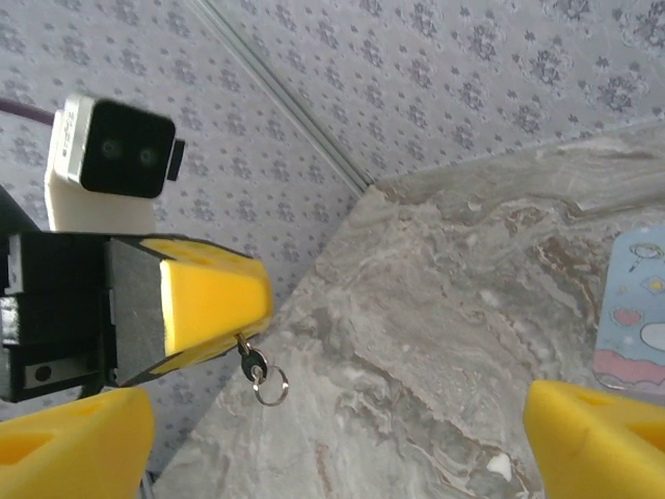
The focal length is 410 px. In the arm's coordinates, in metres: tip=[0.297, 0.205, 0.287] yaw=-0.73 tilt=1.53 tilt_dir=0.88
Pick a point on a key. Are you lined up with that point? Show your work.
Key: pixel (253, 366)
Going straight down, the gripper lands: below the picture
Offset right in the picture ≈ -0.050 m
Offset up in the picture ≈ 0.050 m
Picture right, in the arm's axes = (cos(yaw), sin(yaw)) = (cos(-0.73), sin(-0.73)) = (0.745, -0.667)
Picture up, in the arm's axes = (-sin(yaw), cos(yaw)) = (0.667, 0.745)
Move = offset right × picture right + offset up × picture up = -0.050 × (0.745, -0.667) + 0.050 × (0.667, 0.745) = (-0.004, 0.071) m
New position = tip + move = (0.297, 0.205) + (-0.004, 0.071) = (0.293, 0.276) m
Length of the move = √((-0.004)² + 0.071²) = 0.071 m
Lined up (within 0.02 m)? 0.071 ≥ 0.02, so no
